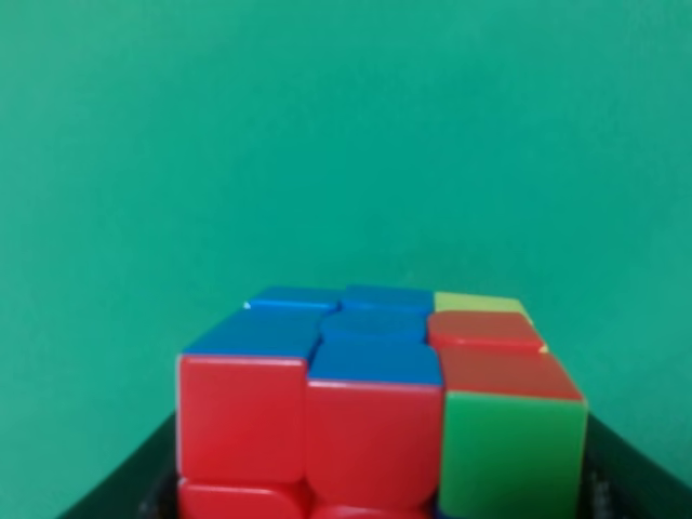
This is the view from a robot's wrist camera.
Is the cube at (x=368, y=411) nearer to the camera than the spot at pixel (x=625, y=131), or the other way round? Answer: the cube at (x=368, y=411)
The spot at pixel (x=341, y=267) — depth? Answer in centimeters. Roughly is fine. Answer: 16cm
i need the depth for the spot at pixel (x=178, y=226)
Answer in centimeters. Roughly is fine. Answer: 16cm
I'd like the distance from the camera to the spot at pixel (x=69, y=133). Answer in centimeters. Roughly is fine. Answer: 16cm
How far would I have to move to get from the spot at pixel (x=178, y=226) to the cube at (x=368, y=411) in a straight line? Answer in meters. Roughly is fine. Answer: 0.09m
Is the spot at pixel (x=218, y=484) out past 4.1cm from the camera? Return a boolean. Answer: true
